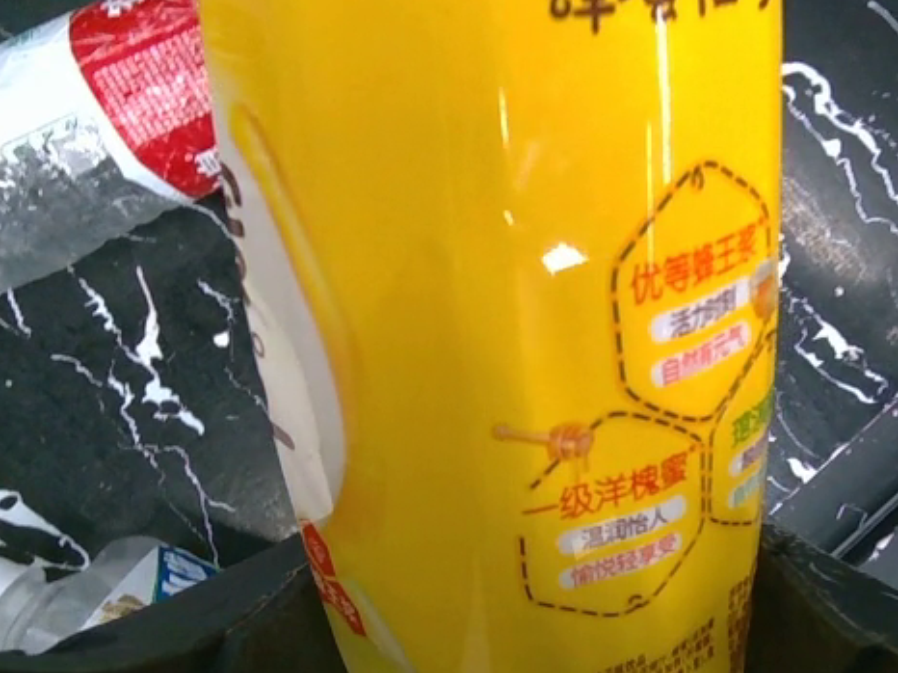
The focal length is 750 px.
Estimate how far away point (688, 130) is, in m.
0.06
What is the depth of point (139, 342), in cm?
27.7
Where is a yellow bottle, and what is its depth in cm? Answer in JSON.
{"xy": [501, 145], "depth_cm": 5.6}
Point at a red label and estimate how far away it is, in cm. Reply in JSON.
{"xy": [137, 43], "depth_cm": 21.3}
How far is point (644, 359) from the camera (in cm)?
6.6
